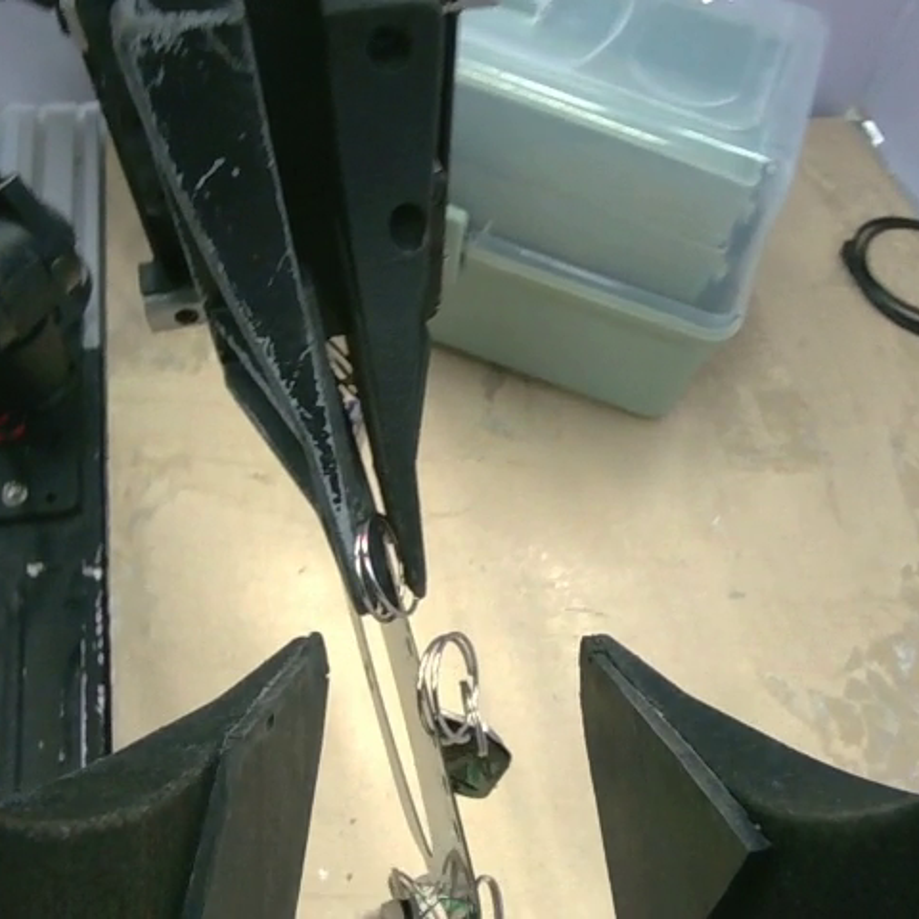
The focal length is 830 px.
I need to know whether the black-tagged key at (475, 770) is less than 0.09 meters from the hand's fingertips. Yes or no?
Yes.
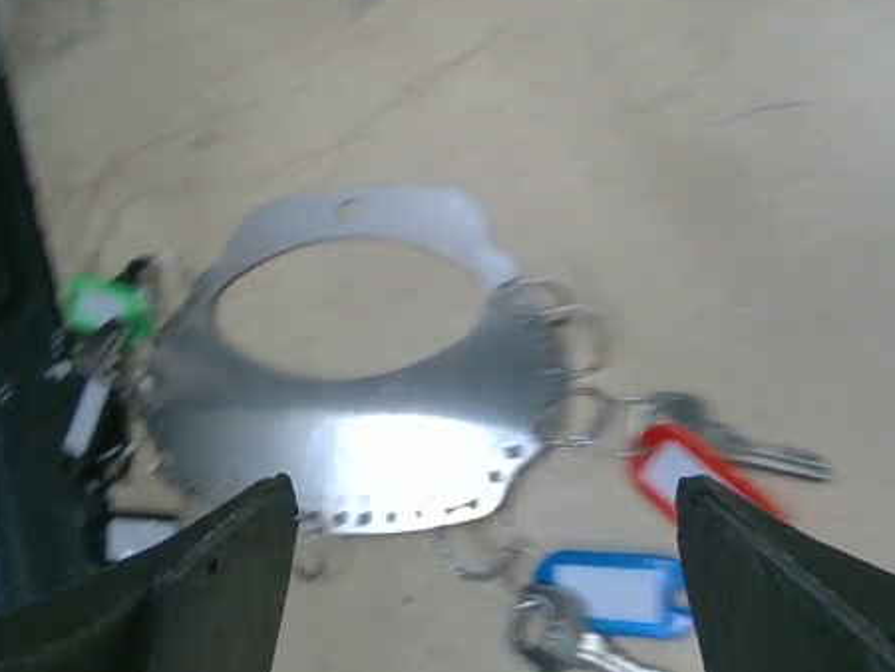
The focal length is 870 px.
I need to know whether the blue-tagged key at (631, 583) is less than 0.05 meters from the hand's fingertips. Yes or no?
No.
